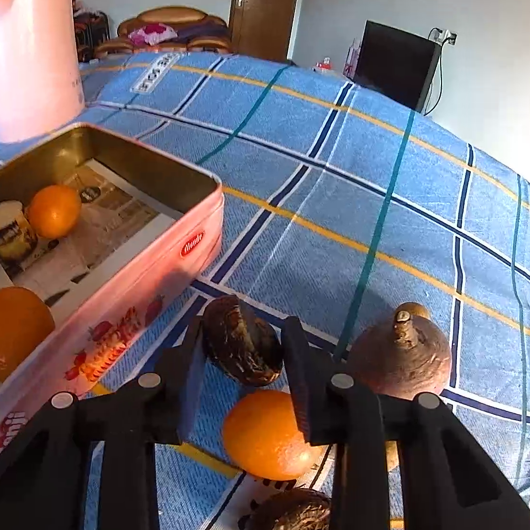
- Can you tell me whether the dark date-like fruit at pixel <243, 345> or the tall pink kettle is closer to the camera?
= dark date-like fruit
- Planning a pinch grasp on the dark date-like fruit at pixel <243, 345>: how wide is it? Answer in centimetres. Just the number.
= 2.4
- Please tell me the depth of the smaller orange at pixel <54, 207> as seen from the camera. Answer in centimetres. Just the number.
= 15.2
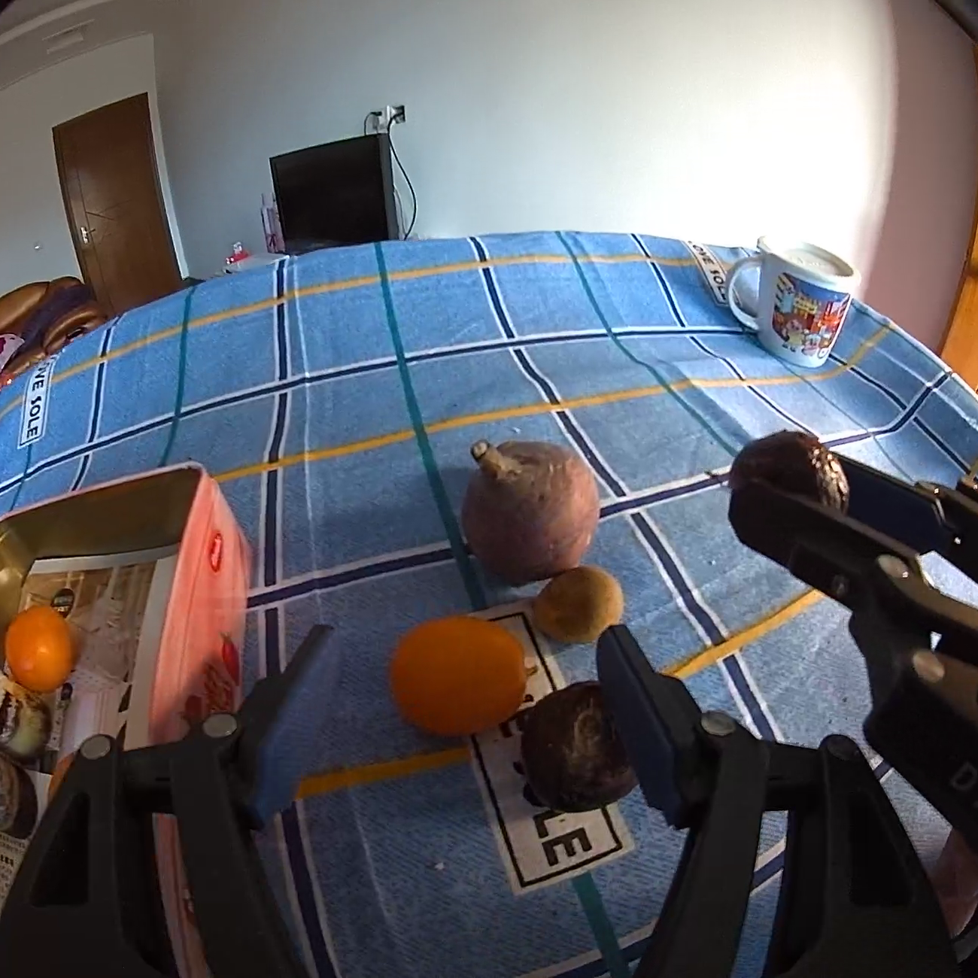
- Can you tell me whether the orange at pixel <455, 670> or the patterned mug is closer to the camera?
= orange
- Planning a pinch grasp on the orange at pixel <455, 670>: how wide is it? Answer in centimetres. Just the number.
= 3.7
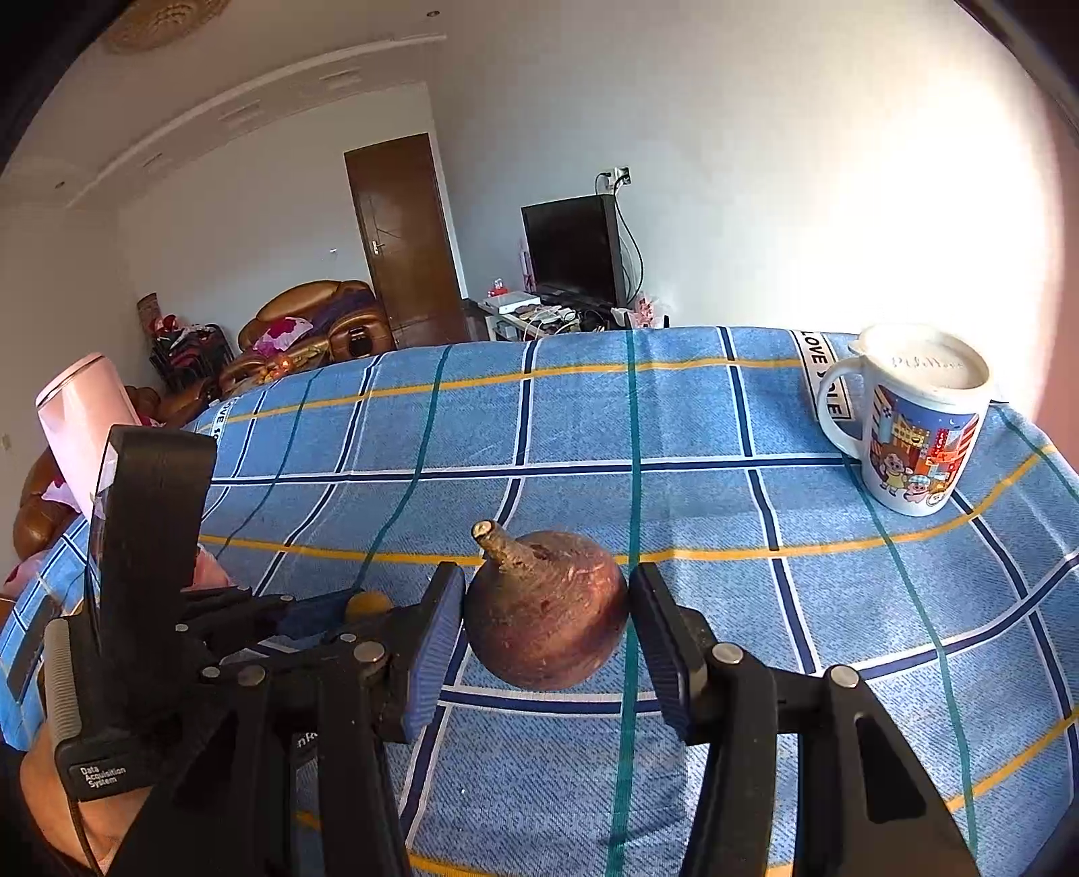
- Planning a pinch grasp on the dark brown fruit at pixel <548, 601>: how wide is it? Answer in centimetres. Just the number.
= 4.5
